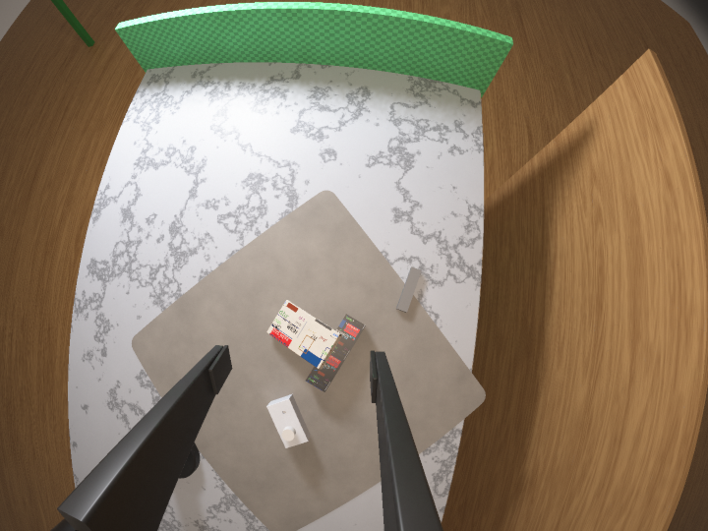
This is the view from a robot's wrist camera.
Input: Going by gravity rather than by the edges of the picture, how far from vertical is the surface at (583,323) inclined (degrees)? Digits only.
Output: 0
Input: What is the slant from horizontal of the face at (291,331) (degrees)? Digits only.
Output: 18
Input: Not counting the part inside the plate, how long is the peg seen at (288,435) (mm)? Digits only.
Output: 15
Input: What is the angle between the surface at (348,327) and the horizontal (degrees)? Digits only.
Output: 0
